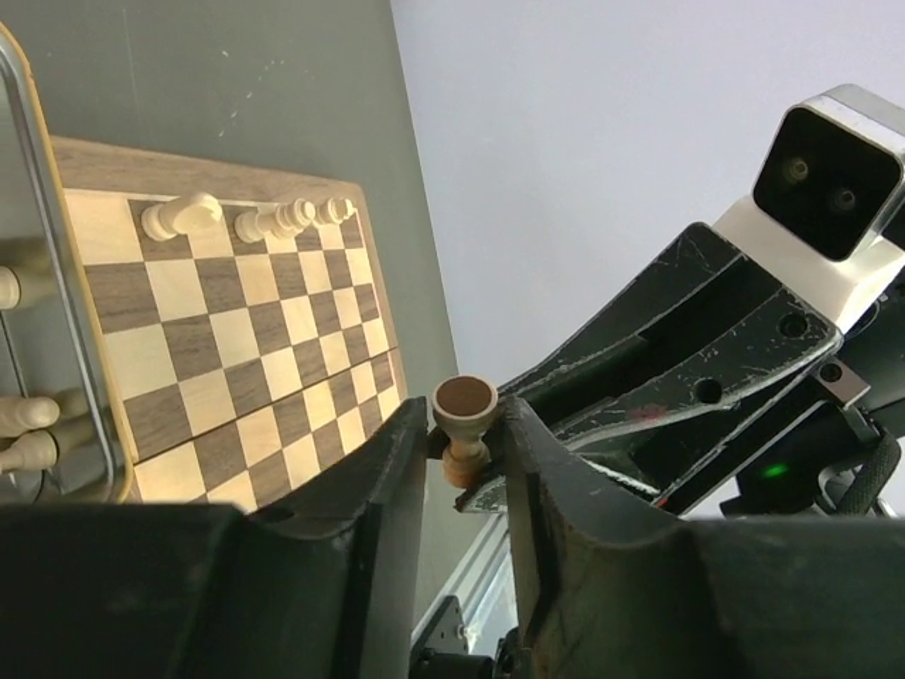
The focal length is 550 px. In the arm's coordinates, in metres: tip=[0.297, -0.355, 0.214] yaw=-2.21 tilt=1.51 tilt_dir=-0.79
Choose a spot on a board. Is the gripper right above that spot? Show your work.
Board: at (249, 354)
Going straight down, the gripper lands at: (20, 483)
Offset right in the image ≈ 0.080 m
Offset up in the image ≈ 0.094 m
Image right, in the arm's axes = (cos(yaw), sin(yaw)) = (cos(-2.21), sin(-2.21)) = (-0.597, -0.803)
Image up, in the arm's axes = (-sin(yaw), cos(yaw)) = (0.803, -0.597)
Move = offset right × image right + offset up × image up = 0.080 × (-0.597, -0.803) + 0.094 × (0.803, -0.597) = (0.028, -0.120) m
New position = tip + move = (0.297, -0.355) + (0.028, -0.120) = (0.325, -0.475) m
Length of the move = √(0.028² + (-0.120)²) = 0.123 m
Lined up (within 0.02 m)? 0.123 ≥ 0.02, so no
